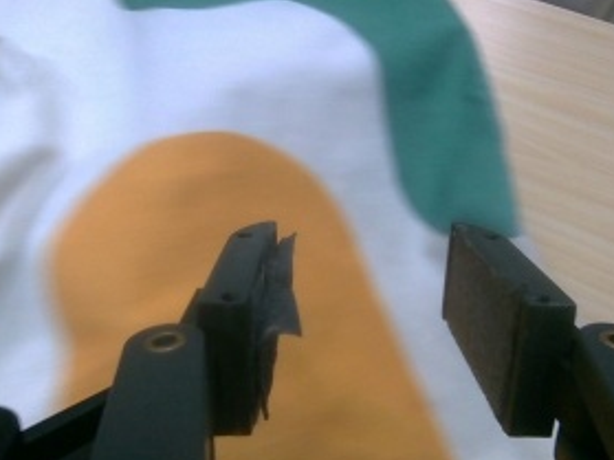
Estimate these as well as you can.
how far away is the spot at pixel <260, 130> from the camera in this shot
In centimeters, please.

24.3

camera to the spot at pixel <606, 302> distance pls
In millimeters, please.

206

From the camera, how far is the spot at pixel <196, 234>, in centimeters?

20.1

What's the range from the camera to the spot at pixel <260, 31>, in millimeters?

284

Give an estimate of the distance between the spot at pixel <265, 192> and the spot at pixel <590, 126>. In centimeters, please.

19.6

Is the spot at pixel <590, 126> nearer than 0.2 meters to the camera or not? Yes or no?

No.

